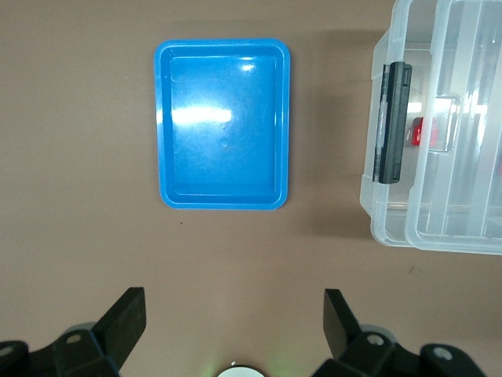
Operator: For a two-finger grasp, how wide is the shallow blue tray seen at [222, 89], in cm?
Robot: 26.3
